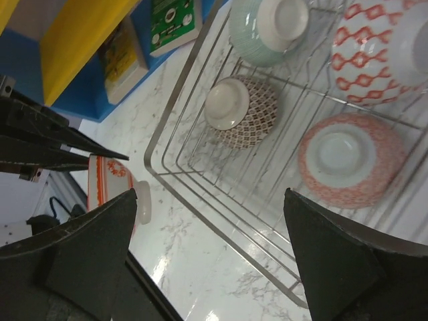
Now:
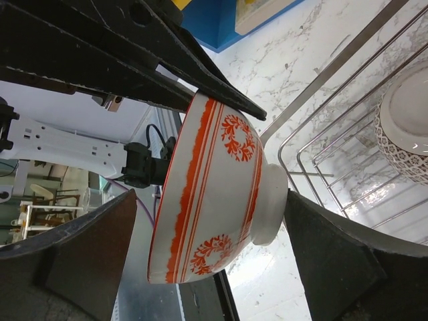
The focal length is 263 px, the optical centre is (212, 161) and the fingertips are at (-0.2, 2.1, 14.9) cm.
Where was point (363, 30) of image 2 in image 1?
[181, 73]
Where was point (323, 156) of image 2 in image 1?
[193, 160]
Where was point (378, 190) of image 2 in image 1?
[230, 167]
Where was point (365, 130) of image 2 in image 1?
[210, 135]
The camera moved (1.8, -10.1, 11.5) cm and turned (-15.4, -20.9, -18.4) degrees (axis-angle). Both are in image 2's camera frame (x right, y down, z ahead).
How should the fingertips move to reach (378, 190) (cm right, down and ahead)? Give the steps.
Same point in image 1: (230, 167)
Lens distortion: small
Corrected for the turn = (230, 167) rotated by (15.4, 20.9, 18.4) degrees = (343, 116)
Disparity in y = 116 - 190 = -74 px
Pixels from centre = 116 - 161 = -45 px
Depth = (focal length * move down - pixels from centre * move ahead) / disparity = (263 * (-10.1) - (-45) * 11.5) / (-74) = (-2656.3 - (-517.5)) / (-74) = -2138.8 / (-74) = 28.9 cm
Right of the camera: about 18.4 cm
Down from the camera: about 3.2 cm
Offset = (right, down, depth) - fingertips = (18.4, 3.2, 28.9) - (-0.2, 2.1, 14.9) = (18.6, 1.1, 14.0) cm
If I closed now, would that point be between the fingertips? no
